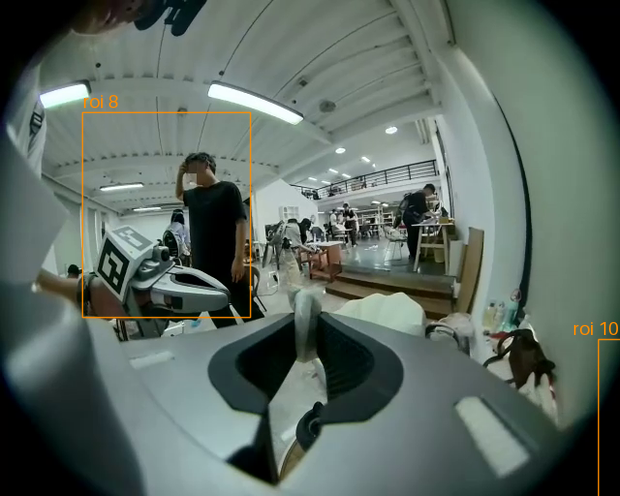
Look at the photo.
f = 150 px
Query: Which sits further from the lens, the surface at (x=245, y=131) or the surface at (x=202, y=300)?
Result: The surface at (x=245, y=131)
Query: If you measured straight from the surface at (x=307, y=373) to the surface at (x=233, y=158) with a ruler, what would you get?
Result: 13.6 feet
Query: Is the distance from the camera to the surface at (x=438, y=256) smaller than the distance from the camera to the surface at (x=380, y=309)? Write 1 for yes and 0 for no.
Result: 0
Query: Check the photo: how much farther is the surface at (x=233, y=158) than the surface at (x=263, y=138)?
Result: 1.8 feet
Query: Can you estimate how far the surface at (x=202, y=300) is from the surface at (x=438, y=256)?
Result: 10.9 feet
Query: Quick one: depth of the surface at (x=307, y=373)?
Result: 3.1 feet
